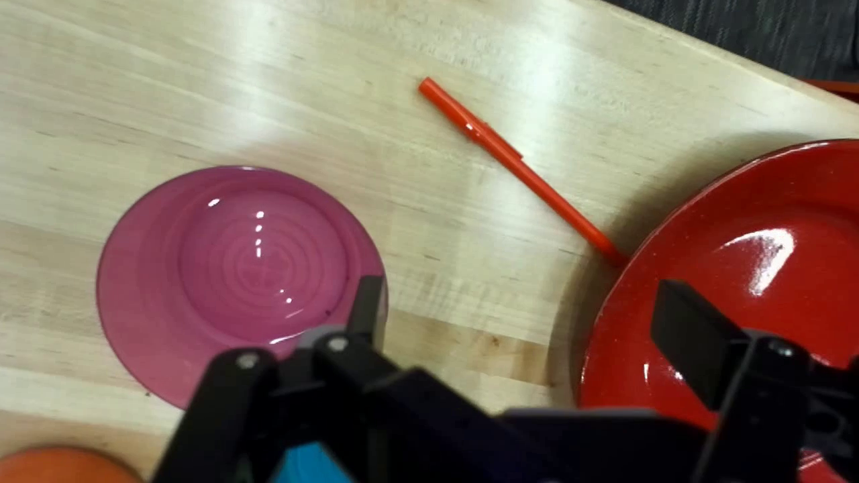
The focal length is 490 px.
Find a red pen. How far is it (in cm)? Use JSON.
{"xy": [516, 165], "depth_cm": 24.9}
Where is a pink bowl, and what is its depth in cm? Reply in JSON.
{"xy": [262, 261], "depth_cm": 24.8}
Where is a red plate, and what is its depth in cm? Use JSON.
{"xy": [712, 221], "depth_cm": 25.9}
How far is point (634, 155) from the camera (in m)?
0.262
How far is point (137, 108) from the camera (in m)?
0.225
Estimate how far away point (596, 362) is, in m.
0.269
